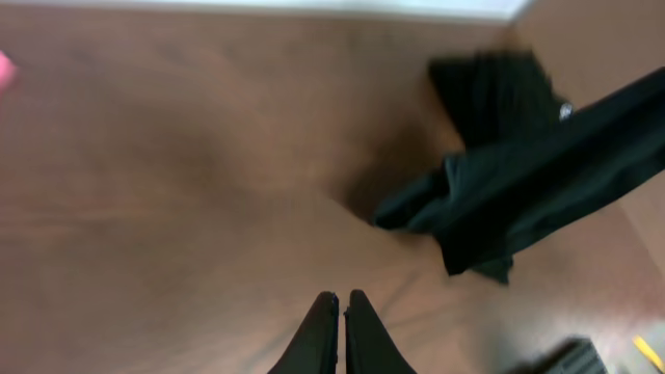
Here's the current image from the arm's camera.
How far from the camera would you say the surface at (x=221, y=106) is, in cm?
49
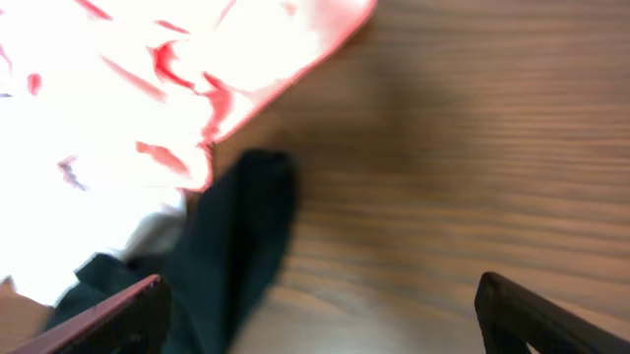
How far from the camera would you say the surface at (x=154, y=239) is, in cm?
23
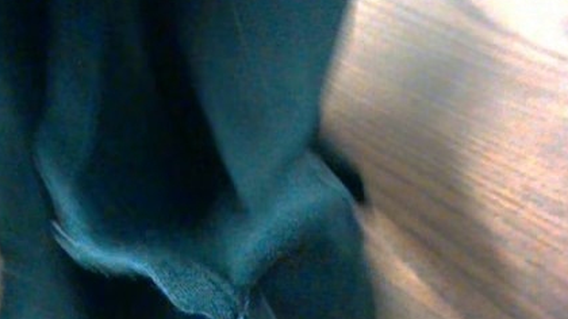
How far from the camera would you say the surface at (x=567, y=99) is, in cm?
32
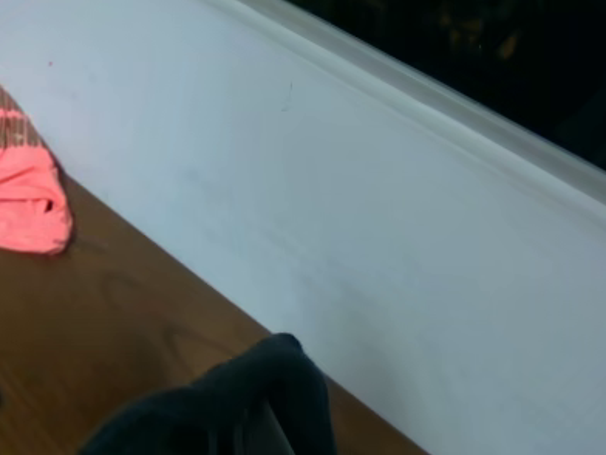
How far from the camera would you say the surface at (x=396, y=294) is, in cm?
58
